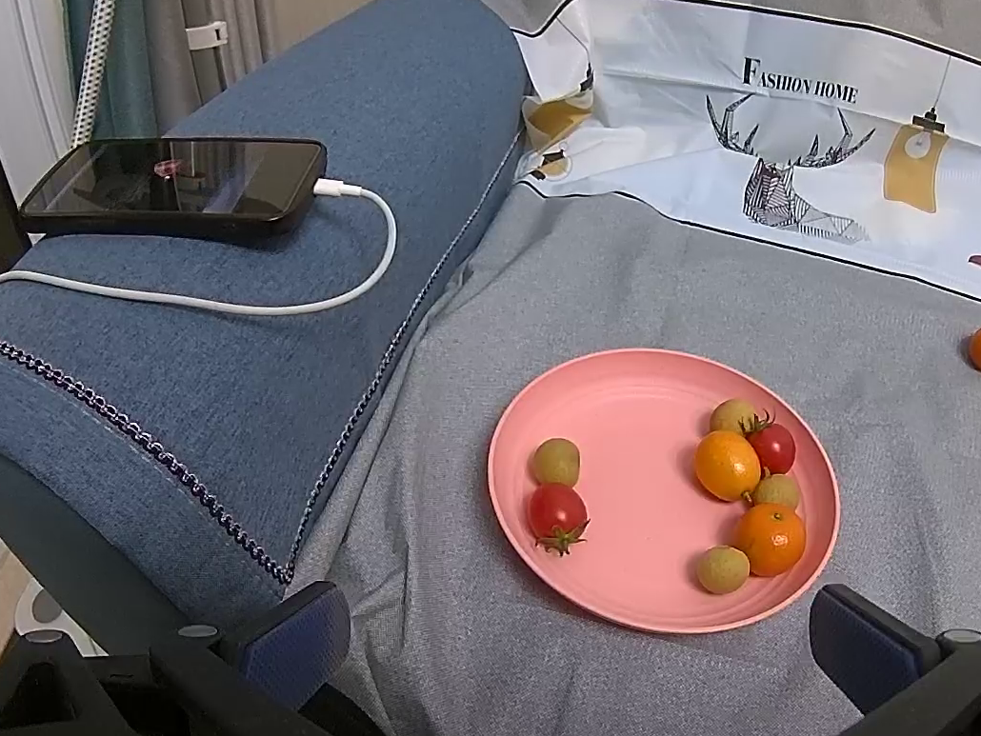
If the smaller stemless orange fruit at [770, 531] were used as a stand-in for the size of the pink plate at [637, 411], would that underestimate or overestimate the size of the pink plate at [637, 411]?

Underestimate.

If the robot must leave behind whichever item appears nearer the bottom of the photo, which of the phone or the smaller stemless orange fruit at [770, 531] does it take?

The phone.

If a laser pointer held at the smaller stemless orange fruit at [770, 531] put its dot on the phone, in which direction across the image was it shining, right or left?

Left.

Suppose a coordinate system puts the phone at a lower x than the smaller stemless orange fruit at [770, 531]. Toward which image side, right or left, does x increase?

Right.

